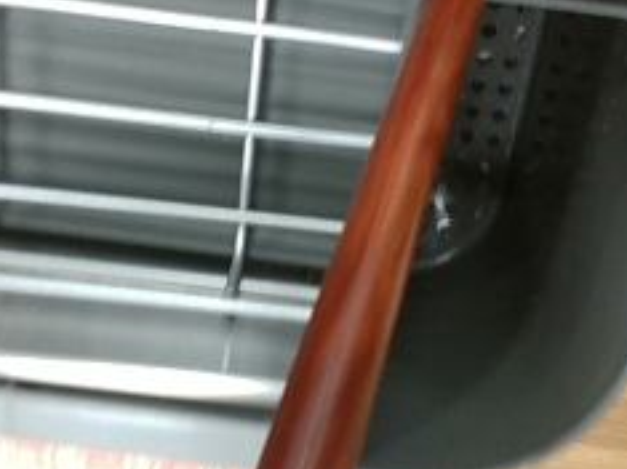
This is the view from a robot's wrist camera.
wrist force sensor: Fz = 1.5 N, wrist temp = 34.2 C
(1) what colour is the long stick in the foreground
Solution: It's reddish-brown.
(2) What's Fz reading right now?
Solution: 1.5 N
(3) Which is closest to the camera between point [582, 345] and the point located at [537, 174]?
Solution: Point [582, 345] sits closer.
(4) how far away is the dish rack located at [97, 121] from the point located at [369, 249]
Solution: My estimate is 0.183 metres.
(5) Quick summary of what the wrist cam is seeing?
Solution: A close-up of a long, smooth rod-like object crossing in front of a metal wire rack and a dark container with a perforated part inside it.
